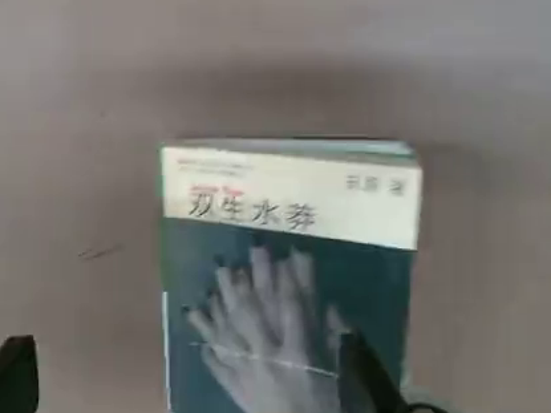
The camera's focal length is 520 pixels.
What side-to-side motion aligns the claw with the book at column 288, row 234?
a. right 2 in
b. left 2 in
a

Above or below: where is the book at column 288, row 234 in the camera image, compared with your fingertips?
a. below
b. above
b

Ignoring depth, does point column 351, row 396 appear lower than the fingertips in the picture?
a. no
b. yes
b

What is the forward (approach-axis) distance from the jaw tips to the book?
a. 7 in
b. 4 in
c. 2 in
a

